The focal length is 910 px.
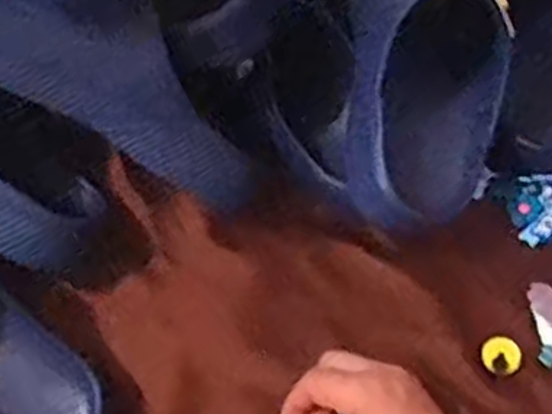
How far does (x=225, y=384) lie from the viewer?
2.005ft

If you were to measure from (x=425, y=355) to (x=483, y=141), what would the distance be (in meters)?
0.158

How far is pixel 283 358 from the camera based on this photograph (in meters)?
0.624

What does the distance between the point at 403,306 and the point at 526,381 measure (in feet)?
0.316

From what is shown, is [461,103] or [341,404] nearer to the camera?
[341,404]

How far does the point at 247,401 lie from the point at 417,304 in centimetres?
13.2

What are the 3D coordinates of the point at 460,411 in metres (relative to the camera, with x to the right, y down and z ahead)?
(0.120, 0.133, 0.591)

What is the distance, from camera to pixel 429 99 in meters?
0.627

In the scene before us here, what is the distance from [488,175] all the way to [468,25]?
0.112 metres

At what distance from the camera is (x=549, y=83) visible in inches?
26.13

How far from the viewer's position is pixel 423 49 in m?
0.616

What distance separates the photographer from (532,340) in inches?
23.64

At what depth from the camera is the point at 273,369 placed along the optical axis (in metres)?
0.613

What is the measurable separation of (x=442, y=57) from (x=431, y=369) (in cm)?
21.3

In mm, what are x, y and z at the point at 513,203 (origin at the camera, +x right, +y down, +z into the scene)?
(172, -2, 646)

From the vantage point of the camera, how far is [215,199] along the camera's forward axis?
62.6 centimetres

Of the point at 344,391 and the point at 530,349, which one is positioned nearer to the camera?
the point at 344,391

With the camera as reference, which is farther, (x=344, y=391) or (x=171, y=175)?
(x=171, y=175)

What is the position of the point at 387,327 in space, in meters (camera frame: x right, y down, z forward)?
(0.077, 0.082, 0.622)

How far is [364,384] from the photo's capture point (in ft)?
1.736

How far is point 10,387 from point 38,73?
0.198m
